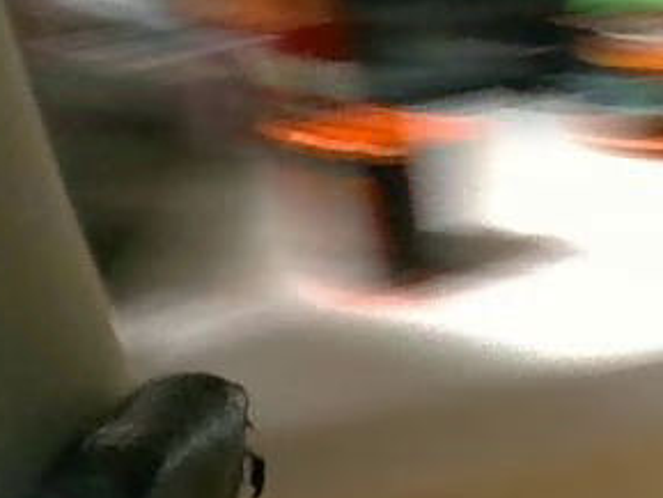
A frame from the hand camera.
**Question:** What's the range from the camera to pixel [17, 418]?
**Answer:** Around 0.083m.

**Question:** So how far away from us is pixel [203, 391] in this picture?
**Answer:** Around 0.091m.

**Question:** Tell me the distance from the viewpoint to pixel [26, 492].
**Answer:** Around 0.082m.

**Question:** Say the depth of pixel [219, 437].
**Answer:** Around 0.090m.

